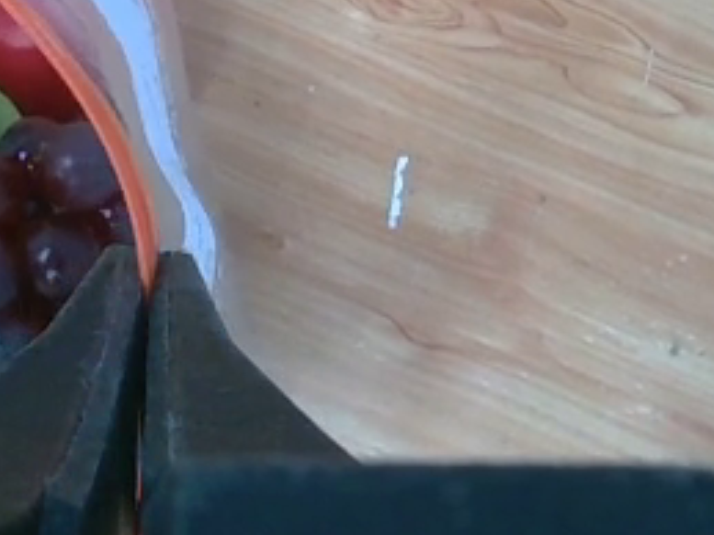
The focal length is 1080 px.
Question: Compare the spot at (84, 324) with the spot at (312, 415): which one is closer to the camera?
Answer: the spot at (84, 324)

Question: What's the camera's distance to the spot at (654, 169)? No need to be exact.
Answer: 40 cm

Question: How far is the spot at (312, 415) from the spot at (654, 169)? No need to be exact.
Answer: 15 cm

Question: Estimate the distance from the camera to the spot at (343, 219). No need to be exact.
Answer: 38 cm

